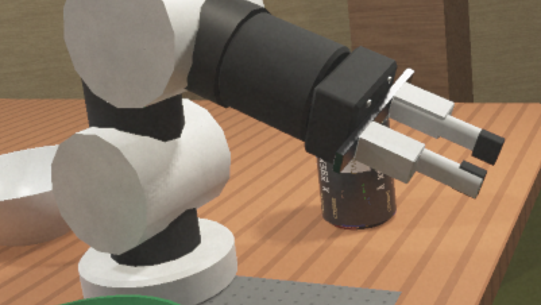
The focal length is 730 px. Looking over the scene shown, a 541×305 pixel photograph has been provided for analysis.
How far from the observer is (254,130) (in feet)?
3.766

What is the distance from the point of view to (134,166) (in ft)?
1.879

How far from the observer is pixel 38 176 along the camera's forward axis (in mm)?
910

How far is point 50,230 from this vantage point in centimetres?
77.8

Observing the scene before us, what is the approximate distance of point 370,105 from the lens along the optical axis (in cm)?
48.8

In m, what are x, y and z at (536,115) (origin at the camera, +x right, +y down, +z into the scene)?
(0.389, -0.054, 1.041)

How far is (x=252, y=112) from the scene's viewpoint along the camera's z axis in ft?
1.693

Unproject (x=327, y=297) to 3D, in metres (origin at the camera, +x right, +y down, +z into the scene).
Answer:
(0.048, 0.120, 0.610)

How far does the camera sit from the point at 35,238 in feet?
2.563

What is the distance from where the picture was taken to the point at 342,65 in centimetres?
49.7

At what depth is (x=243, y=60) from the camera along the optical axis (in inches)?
19.67

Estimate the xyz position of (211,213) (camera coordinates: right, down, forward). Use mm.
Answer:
(-65, 68, 826)
